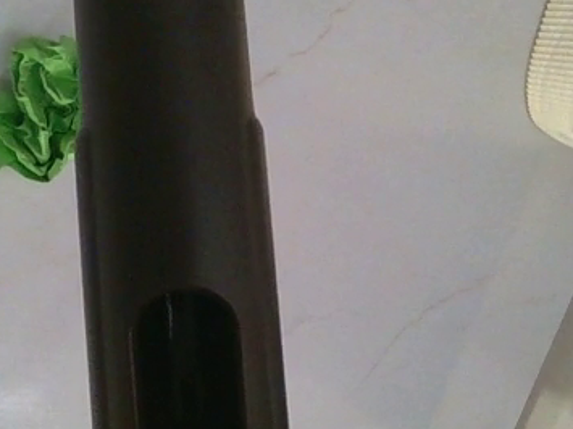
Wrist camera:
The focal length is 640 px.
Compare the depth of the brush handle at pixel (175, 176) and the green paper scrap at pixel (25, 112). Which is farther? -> green paper scrap
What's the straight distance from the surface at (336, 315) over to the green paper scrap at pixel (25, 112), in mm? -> 271
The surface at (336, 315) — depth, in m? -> 0.448
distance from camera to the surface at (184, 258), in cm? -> 7.1
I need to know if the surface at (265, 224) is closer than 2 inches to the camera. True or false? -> false
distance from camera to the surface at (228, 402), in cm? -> 7.3
